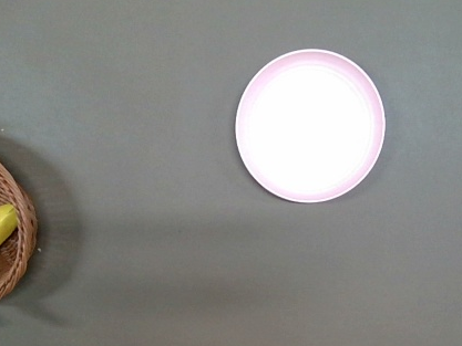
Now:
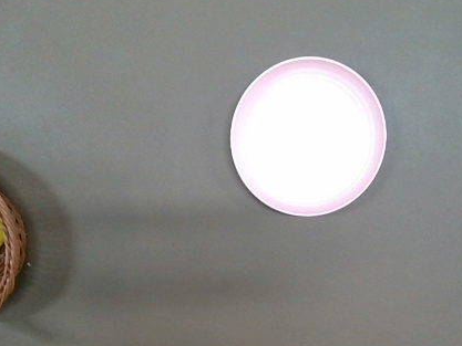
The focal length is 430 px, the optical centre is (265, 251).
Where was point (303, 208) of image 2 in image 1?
[304, 194]
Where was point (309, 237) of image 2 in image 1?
[311, 223]
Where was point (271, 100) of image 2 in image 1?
[275, 90]
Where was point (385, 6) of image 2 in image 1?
[384, 1]
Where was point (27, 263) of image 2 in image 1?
[37, 249]
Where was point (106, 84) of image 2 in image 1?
[117, 76]
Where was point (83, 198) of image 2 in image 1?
[93, 185]
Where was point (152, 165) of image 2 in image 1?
[160, 153]
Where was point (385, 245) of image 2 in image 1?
[384, 232]
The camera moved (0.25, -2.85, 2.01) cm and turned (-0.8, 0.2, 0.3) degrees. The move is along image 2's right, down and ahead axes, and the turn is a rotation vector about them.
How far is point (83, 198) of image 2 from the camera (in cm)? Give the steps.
In image 1: (93, 185)
Lens distortion: small
Without the rotation = (93, 185) rotated by (0.8, -0.2, -0.3) degrees = (91, 180)
Shift in y = 180 − 198 = -18 px
Pixels from centre = 180 − 251 = -71 px
Depth = (focal length × move down − pixels from centre × move ahead) / shift = (430 × (-2.85) − (-71) × 2.01) / (-18) = (-1225.5 − (-142.71)) / (-18) = -1082.79 / (-18) = 60.2 cm
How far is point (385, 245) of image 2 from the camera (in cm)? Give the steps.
In image 1: (384, 232)
Lens distortion: small
Without the rotation = (384, 232) rotated by (0.8, -0.2, -0.3) degrees = (382, 225)
Shift in y = 225 − 245 = -20 px
Pixels from centre = 225 − 251 = -26 px
Depth = (focal length × move down − pixels from centre × move ahead) / shift = (430 × (-2.85) − (-26) × 2.01) / (-20) = (-1225.5 − (-52.26)) / (-20) = -1173.24 / (-20) = 58.7 cm
